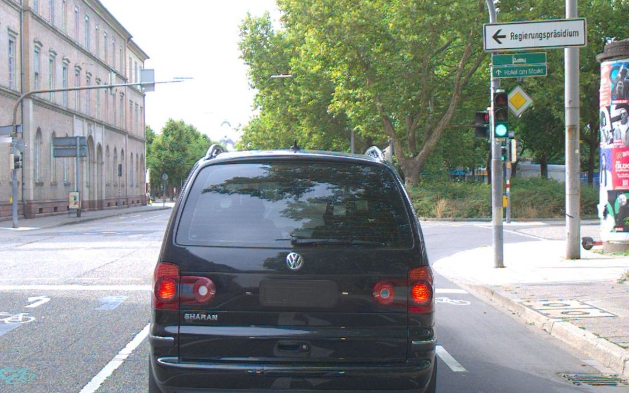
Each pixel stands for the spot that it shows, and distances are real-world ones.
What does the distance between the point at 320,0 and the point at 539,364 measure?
32372 mm

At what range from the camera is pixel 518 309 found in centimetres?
1207

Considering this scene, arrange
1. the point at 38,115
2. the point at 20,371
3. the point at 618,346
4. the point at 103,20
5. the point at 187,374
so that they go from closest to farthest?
the point at 187,374
the point at 20,371
the point at 618,346
the point at 38,115
the point at 103,20

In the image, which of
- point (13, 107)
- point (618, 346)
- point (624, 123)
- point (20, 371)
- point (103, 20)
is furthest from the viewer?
point (103, 20)

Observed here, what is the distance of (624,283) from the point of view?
13.4 metres

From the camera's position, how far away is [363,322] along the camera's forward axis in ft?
17.1

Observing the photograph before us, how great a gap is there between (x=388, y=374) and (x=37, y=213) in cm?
4526

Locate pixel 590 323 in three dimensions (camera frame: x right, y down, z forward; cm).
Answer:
(297, 130, 1015)

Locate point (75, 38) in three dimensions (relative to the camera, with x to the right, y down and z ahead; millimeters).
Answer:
(-14892, -9377, 58231)

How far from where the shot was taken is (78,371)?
25.5 ft

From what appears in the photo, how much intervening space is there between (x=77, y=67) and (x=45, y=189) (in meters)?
11.1

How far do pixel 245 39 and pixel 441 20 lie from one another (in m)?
27.8

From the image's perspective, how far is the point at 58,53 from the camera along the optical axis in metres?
53.8

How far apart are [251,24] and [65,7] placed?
39.9ft

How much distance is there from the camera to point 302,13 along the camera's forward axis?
39.4 meters

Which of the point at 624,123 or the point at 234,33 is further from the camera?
the point at 234,33

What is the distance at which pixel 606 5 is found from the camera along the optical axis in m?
46.8

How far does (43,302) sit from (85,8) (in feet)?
170

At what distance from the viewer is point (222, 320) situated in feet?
16.9

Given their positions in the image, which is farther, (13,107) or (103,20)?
(103,20)

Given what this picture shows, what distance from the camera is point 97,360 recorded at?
824 cm

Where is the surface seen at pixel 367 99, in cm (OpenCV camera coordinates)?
(261, -450, 4578)
